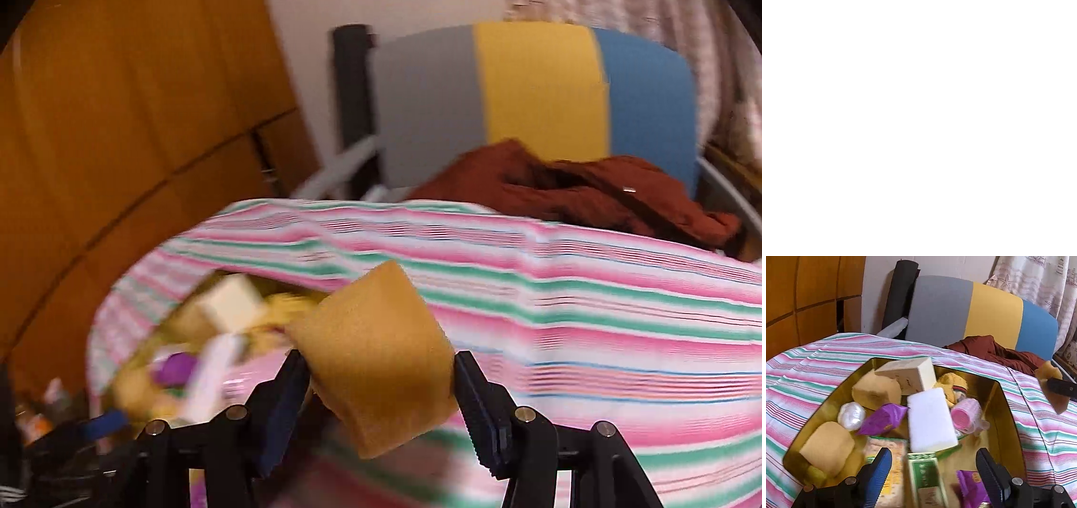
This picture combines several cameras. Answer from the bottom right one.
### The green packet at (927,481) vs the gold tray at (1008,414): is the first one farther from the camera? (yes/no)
No.

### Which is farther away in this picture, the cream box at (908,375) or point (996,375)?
Point (996,375).

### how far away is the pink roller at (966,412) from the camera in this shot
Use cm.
20.2 centimeters.

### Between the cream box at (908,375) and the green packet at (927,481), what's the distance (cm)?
16.0 centimeters.

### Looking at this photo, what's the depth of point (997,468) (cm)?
7.3 centimeters.

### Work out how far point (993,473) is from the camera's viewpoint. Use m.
0.070 meters.

